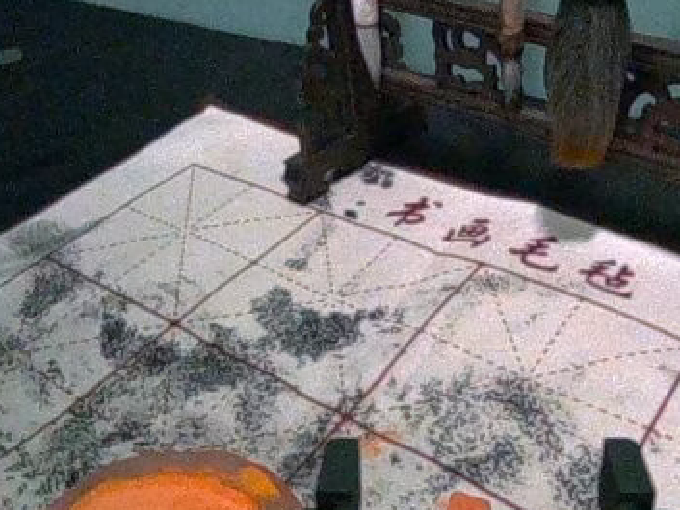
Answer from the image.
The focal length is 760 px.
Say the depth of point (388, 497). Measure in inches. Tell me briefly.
Looking through the camera, point (388, 497) is about 10.3 in away.
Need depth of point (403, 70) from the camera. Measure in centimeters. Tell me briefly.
In camera coordinates, point (403, 70) has a depth of 38.3 cm.
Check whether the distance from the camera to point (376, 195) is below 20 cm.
No.
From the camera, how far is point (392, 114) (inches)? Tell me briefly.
Relative to the camera, point (392, 114) sits at a depth of 16.7 in.
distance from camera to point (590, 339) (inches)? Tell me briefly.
Measured from the camera, point (590, 339) is 11.6 in away.
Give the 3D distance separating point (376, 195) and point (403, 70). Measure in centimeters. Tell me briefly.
Point (376, 195) and point (403, 70) are 6.7 cm apart.
